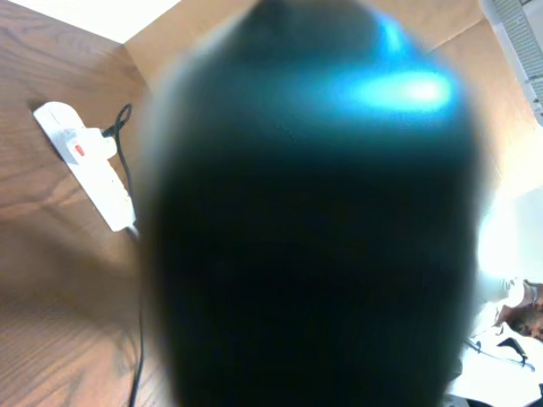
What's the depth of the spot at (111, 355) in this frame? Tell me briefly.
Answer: I'd estimate 45.7cm.
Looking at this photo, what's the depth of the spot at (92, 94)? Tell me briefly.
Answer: It's roughly 71.0cm from the lens.
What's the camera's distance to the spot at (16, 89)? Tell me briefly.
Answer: The spot at (16, 89) sits about 54.0cm away.
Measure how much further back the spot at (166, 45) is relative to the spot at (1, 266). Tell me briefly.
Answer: Just about 54.0cm.
